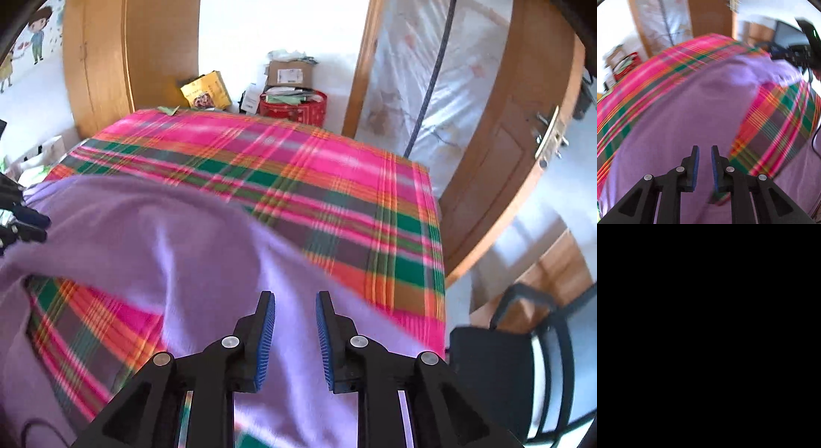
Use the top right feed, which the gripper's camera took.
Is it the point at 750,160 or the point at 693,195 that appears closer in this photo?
the point at 693,195

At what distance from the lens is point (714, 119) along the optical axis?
0.174 m

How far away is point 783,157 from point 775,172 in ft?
0.104

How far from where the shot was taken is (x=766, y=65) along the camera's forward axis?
0.274 metres

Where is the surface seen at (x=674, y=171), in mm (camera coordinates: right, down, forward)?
(-27, 46, 70)

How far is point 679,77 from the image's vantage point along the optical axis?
0.262 m

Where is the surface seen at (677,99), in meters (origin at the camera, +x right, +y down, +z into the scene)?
(-0.059, -0.024, 0.196)

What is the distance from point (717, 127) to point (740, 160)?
66 millimetres

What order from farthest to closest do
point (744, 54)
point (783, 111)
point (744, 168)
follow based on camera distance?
point (744, 54) > point (783, 111) > point (744, 168)

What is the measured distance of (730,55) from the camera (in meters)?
0.313

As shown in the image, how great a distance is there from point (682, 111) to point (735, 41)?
41.3cm

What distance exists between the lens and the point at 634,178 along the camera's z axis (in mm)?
122

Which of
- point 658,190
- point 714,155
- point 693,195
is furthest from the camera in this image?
point 693,195

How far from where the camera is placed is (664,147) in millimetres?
153

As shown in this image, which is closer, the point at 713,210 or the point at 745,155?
the point at 713,210

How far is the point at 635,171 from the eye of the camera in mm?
129

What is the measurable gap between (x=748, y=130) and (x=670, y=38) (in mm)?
1706

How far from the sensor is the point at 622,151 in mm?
147

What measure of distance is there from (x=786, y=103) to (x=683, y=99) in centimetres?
23.3

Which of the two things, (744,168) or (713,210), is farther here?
(744,168)

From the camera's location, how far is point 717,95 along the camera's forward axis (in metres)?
0.202

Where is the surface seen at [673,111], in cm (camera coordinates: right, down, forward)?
(-6.5, -0.1, 18.3)

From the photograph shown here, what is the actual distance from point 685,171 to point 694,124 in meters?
0.102
